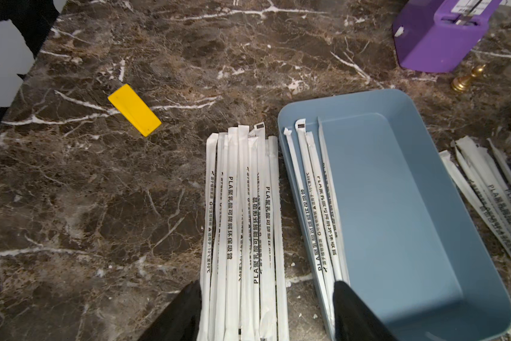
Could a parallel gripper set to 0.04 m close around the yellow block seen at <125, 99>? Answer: Yes
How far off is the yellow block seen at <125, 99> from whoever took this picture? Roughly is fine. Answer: 26 cm
